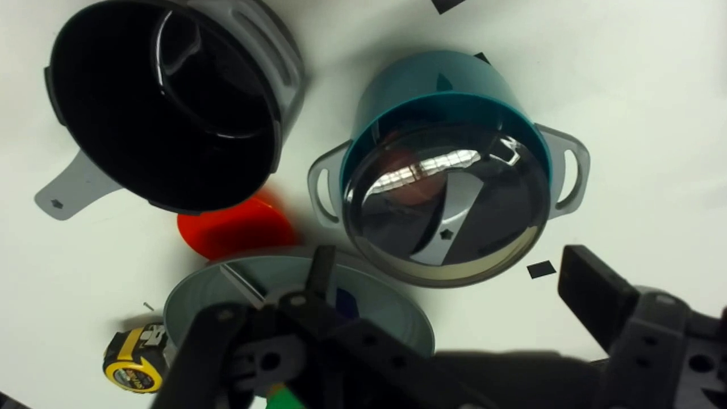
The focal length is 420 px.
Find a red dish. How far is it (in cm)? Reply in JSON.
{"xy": [238, 229], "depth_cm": 34.7}
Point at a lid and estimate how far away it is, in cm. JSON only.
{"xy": [500, 211], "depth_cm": 22.2}
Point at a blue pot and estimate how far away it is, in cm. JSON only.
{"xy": [432, 74], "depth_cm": 21.9}
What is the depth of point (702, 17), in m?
0.243
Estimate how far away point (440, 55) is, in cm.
24.9
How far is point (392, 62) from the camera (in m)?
0.268
